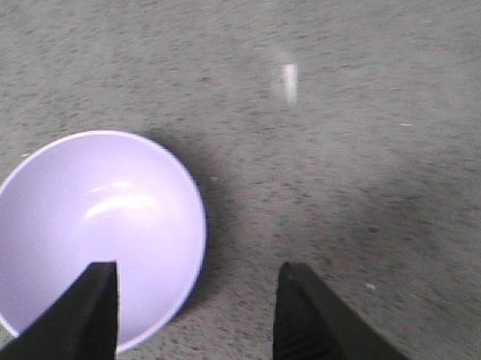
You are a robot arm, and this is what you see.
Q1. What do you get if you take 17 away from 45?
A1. Taking 17 away from 45 leaves 28.

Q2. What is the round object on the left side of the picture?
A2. A bowl.

Q3. how far ahead of the gripper tips is the bowl seen at (93,217) along its axis
Answer in cm. Reply in plain English.
A3. For the fingertips to be even with the bowl seen at (93,217), the arm must advance 22.7 cm.

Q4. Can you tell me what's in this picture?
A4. A pale purple bowl sits on a mottled grey-brown surface, with two black gripper fingers reaching in from the bottom edge.

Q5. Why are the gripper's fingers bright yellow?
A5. They aren't yellow; they're black.

Q6. Left or right: where is the bowl seen at (93,217) relative to the jaws? Reply in plain English.
A6. The bowl seen at (93,217) lies to the gripper's left.

